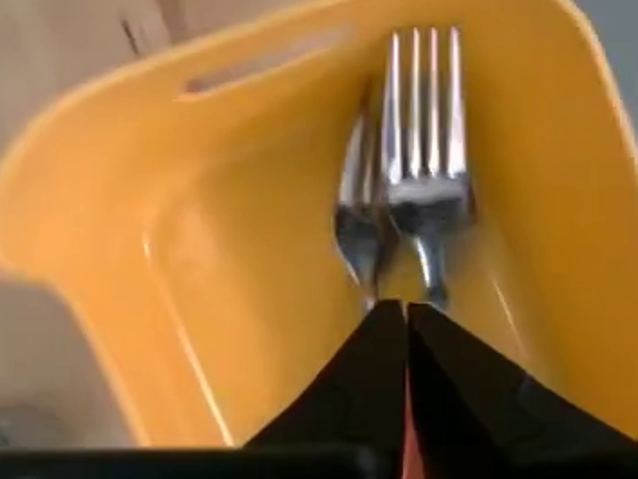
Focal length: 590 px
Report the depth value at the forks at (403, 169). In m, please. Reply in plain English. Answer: 0.176 meters.
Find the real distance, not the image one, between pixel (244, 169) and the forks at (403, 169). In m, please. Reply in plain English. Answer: That's roughly 0.055 meters.
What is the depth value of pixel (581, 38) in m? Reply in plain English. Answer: Somewhere near 0.134 meters.
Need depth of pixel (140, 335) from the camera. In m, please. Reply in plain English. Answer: Maybe 0.176 meters.
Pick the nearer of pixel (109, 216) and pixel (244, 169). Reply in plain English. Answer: Pixel (109, 216).
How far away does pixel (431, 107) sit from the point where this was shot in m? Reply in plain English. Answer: Depth: 0.166 meters.
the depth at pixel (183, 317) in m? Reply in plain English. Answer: Roughly 0.199 meters.
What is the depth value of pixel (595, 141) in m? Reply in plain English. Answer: 0.146 meters from the camera.
